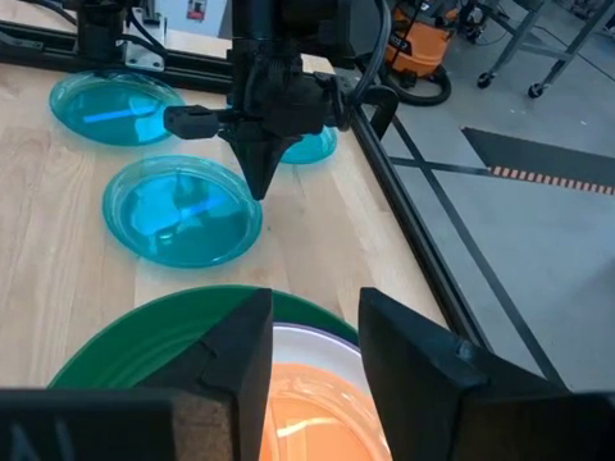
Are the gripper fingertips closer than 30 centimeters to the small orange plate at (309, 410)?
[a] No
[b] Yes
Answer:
b
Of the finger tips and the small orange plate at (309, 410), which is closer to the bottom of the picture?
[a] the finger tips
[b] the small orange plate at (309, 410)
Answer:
b
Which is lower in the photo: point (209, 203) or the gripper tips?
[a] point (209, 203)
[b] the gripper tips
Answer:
b
